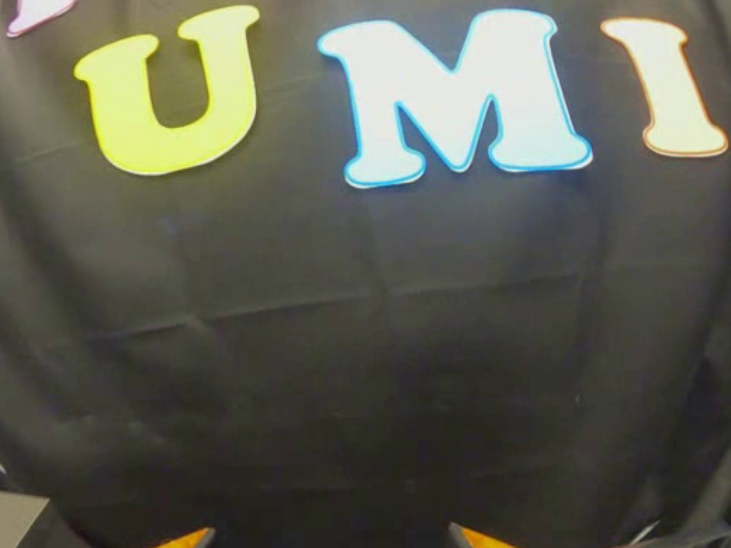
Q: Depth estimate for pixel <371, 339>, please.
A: 0.659 meters
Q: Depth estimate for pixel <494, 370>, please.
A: 0.653 meters
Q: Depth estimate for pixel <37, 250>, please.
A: 0.621 meters
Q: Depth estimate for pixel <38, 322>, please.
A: 0.639 meters
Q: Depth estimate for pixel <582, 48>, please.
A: 0.536 meters
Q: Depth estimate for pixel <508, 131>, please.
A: 0.573 meters
